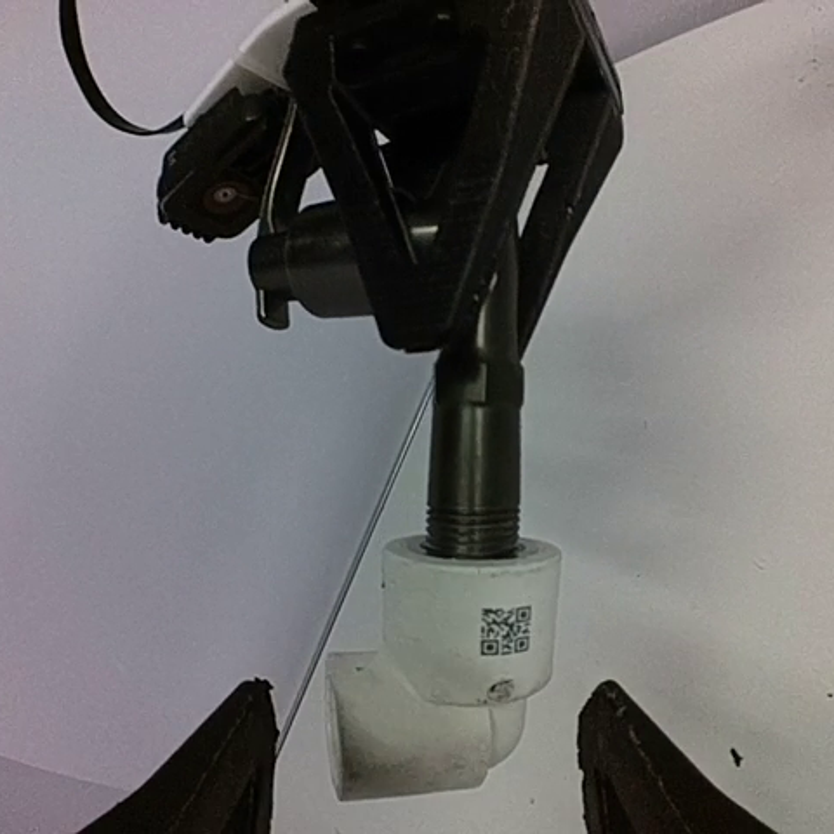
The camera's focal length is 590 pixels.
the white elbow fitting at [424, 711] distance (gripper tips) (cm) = 1.2
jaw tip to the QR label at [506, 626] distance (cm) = 1.9
